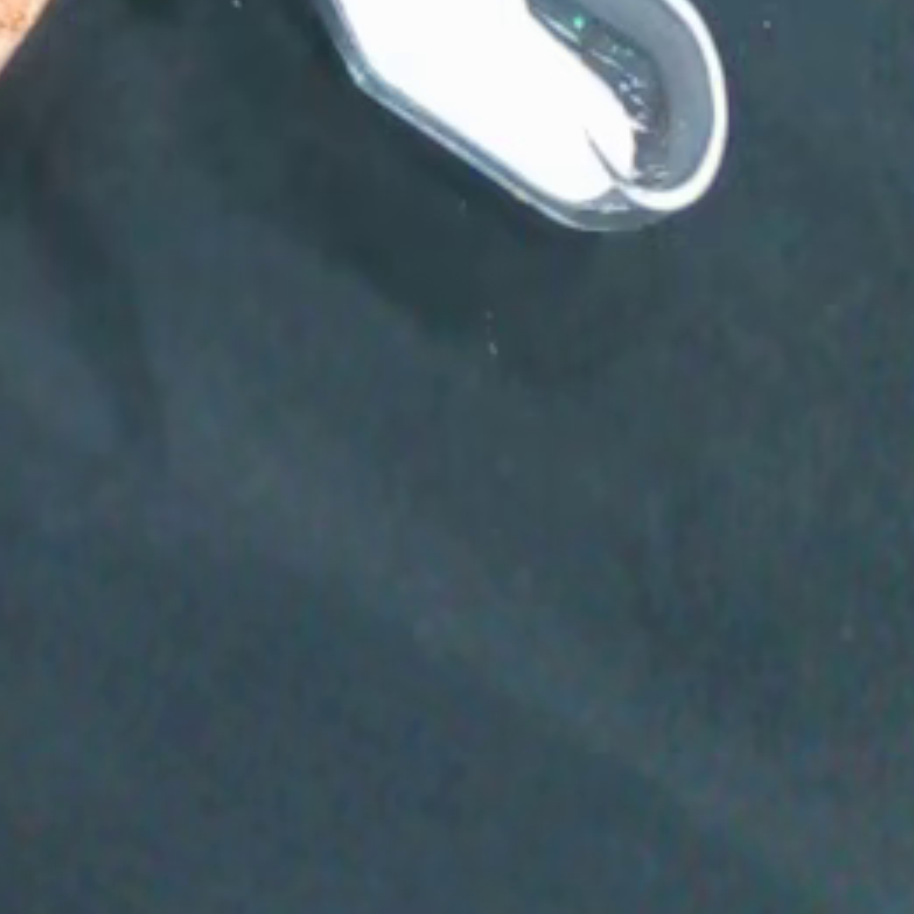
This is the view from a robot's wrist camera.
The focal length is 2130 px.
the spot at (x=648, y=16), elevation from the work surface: 0.018 m.
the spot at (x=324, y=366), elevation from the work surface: 0.000 m.
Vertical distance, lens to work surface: 0.234 m.
